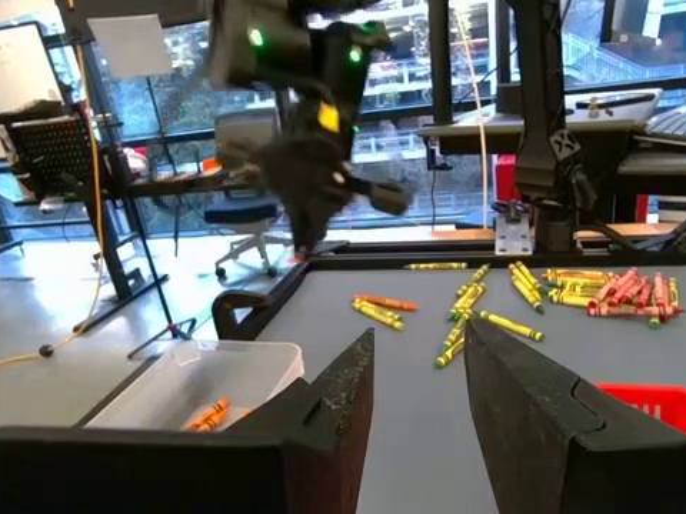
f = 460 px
At what distance from the camera does the spot at pixel (x=462, y=273) appear?
=> 0.63 metres
The spot at pixel (x=438, y=157) is how far from the camera?
=> 1.09 metres
please estimate depth for the spot at pixel (x=29, y=244)
=> 3.81 metres
From where the camera stands, is the spot at pixel (x=479, y=296) or the spot at pixel (x=375, y=123) closer?
=> The spot at pixel (x=479, y=296)
